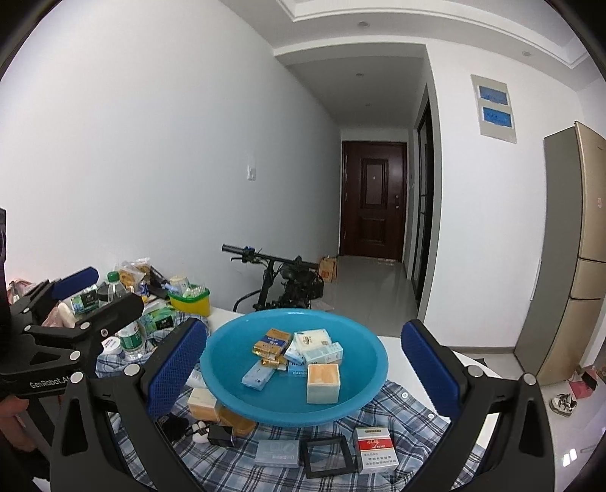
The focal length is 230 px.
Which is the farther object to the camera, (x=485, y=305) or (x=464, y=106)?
(x=485, y=305)

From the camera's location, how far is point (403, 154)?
3.62 m

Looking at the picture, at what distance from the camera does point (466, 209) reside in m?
1.25

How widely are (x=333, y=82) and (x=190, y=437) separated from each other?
9.581 feet

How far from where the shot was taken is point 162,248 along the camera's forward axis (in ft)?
2.95

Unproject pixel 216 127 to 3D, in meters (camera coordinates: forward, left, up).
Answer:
(1.096, 0.477, 0.695)

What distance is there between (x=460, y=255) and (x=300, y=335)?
1390 millimetres

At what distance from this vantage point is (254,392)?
1.293ft

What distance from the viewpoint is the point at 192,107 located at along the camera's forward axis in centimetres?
90.1

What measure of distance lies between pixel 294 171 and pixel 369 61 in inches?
52.97

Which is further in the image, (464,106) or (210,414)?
(464,106)

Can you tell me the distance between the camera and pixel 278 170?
6.135 feet

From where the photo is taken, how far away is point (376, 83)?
1965 millimetres

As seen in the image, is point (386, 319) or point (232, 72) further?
point (386, 319)

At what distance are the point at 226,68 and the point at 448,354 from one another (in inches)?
62.60

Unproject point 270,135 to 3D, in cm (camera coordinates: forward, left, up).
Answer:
(165.3, 24.9, 92.3)

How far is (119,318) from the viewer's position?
4.13 inches
